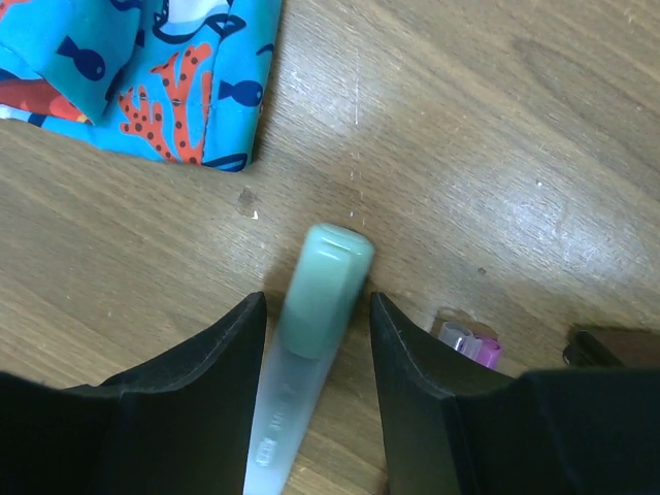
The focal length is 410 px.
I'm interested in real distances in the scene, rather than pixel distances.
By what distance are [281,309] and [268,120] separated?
0.070 metres

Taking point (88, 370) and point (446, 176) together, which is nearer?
point (446, 176)

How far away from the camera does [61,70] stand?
0.111 metres

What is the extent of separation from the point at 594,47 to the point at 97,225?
184 millimetres

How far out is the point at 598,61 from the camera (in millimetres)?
128

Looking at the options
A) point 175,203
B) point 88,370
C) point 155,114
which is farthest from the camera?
point 88,370

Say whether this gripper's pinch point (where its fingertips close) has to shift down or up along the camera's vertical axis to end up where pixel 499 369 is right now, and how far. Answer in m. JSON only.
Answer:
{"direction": "down", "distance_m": 0.027}

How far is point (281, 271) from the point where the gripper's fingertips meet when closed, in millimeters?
18

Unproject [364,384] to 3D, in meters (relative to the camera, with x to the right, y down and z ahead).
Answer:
(0.013, 0.054, 0.161)

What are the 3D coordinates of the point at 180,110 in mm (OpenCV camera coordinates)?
(-47, -43, 124)

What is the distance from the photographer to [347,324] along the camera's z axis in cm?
14.8

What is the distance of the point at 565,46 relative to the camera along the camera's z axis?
0.127 meters

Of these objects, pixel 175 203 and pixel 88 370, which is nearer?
pixel 175 203

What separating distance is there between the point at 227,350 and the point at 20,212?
0.389 ft

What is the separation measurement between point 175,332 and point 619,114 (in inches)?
7.00

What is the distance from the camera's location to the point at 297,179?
14.4cm

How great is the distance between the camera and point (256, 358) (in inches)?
5.23

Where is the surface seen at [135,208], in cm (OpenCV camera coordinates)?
(-7.4, -1.5, 15.1)

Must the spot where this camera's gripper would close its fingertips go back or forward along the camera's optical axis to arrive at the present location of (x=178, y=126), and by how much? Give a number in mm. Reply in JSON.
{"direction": "back", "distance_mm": 24}

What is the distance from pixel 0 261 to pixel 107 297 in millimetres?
46

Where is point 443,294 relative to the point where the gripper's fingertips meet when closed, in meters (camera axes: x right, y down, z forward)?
(0.047, -0.003, 0.001)

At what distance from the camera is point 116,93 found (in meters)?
0.130

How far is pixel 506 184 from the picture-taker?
139 mm

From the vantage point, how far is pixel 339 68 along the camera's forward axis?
13.4 cm

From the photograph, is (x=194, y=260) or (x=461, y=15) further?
(x=194, y=260)

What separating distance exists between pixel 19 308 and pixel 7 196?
4.7cm

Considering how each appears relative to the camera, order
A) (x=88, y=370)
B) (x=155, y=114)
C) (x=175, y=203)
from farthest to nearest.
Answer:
(x=88, y=370), (x=175, y=203), (x=155, y=114)
